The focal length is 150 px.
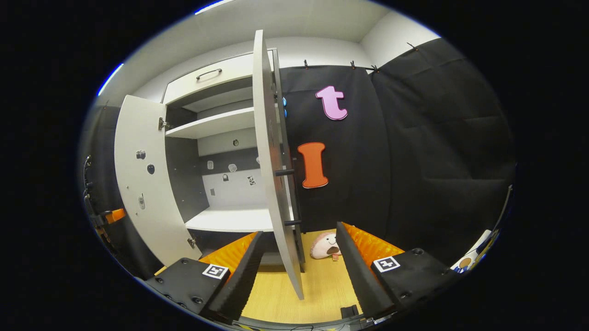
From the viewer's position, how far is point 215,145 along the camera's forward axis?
671mm

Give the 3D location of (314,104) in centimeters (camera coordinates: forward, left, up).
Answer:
(92.8, -12.9, 50.9)

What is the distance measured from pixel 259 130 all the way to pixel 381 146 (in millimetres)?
1036

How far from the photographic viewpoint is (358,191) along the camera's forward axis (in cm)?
100.4

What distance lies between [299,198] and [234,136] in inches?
24.88

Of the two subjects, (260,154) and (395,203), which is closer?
(260,154)

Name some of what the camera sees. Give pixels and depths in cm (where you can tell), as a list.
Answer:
- wooden floor [317, 289]
- small plush toy [324, 246]: 66.4 cm

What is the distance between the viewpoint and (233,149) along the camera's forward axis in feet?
2.25

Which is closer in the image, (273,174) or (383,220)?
(273,174)

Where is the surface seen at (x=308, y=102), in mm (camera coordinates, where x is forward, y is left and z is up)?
(925, -88, 528)

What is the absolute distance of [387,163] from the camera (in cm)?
95.6

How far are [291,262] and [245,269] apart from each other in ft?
0.65

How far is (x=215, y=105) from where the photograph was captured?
57.9 centimetres

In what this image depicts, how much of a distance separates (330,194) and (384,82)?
1082 mm

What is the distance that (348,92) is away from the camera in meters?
0.92

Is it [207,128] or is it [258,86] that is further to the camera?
[207,128]

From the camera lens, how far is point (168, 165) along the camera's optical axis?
0.41 m

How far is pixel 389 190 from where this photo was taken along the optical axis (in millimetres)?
977
